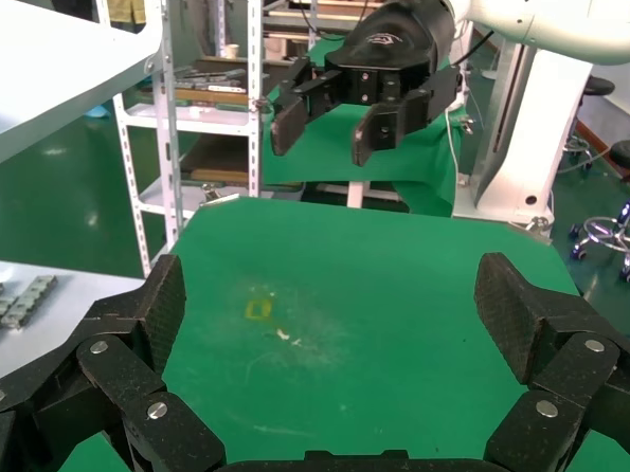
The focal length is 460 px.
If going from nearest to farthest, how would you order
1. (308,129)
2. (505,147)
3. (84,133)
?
1. (308,129)
2. (505,147)
3. (84,133)

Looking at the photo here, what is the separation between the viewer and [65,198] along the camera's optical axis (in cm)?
243.1

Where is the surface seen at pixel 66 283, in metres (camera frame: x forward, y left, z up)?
(0.769, 0.427, -0.081)

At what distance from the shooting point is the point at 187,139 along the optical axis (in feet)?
9.054

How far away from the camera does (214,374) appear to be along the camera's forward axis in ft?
1.633

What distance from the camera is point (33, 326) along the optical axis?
683mm

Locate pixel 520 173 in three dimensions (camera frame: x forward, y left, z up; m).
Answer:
(1.895, -0.830, 0.255)

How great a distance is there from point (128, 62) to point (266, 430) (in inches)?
16.90

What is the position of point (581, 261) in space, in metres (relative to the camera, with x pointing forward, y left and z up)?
(2.269, -1.289, -0.127)

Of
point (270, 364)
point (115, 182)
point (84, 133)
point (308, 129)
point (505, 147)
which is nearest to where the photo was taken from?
point (270, 364)

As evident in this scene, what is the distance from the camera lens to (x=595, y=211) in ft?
8.762

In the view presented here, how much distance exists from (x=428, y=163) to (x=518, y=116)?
0.644 m

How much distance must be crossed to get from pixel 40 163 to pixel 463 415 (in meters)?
2.985

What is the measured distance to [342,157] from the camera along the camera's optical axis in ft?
4.737

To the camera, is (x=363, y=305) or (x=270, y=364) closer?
(x=270, y=364)

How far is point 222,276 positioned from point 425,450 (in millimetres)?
338

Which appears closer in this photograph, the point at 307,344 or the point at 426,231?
the point at 307,344

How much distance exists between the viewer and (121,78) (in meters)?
0.495

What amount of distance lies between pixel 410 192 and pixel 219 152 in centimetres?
81.5

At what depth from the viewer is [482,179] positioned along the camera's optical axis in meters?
2.039

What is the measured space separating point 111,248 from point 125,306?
216.9 centimetres

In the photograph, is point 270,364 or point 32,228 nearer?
point 270,364

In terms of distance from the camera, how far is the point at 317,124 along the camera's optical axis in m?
1.397
